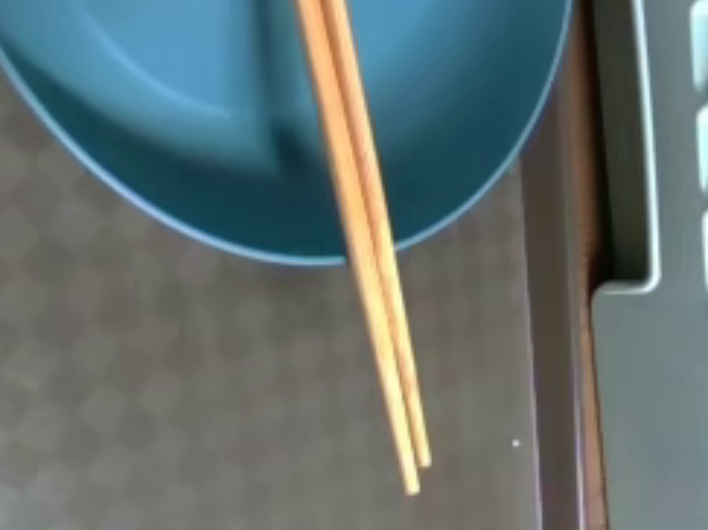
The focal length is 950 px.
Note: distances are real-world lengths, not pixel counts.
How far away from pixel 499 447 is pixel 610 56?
0.540 feet

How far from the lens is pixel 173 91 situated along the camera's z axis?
0.281m

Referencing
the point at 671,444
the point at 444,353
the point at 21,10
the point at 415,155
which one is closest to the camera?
the point at 21,10

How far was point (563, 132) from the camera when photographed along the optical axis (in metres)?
0.381

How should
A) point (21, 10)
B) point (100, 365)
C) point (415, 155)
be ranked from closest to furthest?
1. point (21, 10)
2. point (100, 365)
3. point (415, 155)

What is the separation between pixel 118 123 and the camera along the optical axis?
0.886 feet

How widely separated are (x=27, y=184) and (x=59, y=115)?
0.103ft

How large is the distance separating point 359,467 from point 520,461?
0.086 m

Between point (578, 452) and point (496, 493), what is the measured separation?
0.142ft

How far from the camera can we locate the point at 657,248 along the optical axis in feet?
1.247

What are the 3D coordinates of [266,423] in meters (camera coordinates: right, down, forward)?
(-0.028, 0.052, 0.309)

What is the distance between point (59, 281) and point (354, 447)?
0.121 meters

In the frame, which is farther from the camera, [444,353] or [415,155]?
[444,353]

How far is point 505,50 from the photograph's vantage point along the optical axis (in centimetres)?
31.2

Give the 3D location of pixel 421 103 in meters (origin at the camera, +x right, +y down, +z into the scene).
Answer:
(0.022, -0.053, 0.314)

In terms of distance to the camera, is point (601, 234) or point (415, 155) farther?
point (601, 234)

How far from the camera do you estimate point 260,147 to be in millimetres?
298

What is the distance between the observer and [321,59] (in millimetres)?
261

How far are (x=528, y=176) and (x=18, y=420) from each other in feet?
0.692

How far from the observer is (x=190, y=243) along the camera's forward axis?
28.7 cm

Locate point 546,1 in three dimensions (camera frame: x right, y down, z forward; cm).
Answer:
(6.3, -8.6, 31.0)

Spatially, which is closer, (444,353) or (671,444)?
(444,353)

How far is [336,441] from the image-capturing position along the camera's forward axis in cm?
32.7
